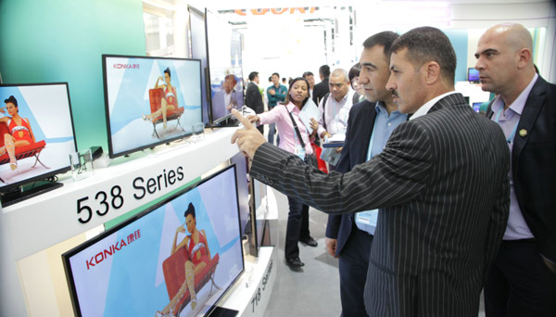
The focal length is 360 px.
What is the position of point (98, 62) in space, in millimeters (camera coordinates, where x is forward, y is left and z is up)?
(1615, 802, 429)

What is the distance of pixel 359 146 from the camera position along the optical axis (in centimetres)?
181

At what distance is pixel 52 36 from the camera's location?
1393 millimetres

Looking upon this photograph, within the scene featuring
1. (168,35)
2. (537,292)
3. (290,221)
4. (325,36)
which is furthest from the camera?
(325,36)

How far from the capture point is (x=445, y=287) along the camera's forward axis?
112 centimetres

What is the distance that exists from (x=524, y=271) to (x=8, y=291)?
1945 mm

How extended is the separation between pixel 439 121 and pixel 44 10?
146 cm

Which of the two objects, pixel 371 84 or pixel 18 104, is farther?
pixel 371 84

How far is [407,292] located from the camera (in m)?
1.13

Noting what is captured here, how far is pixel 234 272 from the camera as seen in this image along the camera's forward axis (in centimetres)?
212

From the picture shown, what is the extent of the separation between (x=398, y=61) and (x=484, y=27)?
707 centimetres

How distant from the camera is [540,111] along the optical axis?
1595mm

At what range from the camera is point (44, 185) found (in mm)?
1146

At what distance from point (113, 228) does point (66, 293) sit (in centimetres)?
53

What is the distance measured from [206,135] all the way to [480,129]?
162 centimetres

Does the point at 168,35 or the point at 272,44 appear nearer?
the point at 168,35

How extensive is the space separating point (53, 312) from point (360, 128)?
155 cm

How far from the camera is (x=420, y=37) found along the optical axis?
1.20 m

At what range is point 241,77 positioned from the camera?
3359 mm

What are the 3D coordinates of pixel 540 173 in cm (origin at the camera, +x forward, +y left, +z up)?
(156, -113, -7)

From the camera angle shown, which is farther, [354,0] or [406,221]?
[354,0]

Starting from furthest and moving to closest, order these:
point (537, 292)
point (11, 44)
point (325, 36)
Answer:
1. point (325, 36)
2. point (537, 292)
3. point (11, 44)

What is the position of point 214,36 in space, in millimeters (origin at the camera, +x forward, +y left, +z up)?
(2357, 414, 795)
